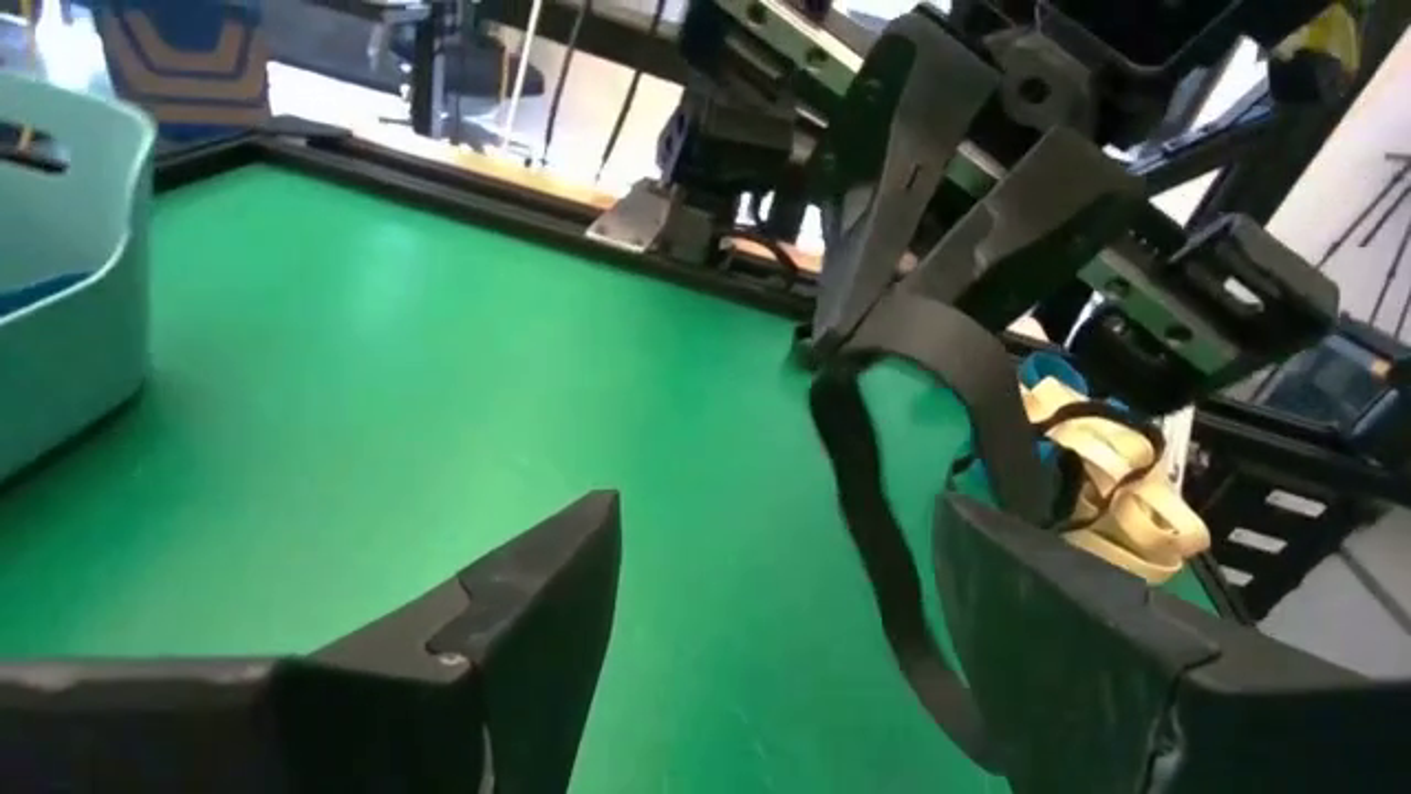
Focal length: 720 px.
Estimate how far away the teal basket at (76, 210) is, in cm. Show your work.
Actual size ≈ 14.0 cm
Edge pixels: (78, 95), (78, 433)
Size in pixels = 433 − 95 = 338 px
Distance from the camera = focal length × actual size ÷ size in pixels = 720 × 14.0 ÷ 338 = 29.8 cm
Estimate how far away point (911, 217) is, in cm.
15.8
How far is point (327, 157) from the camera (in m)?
0.572
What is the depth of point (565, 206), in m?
0.607
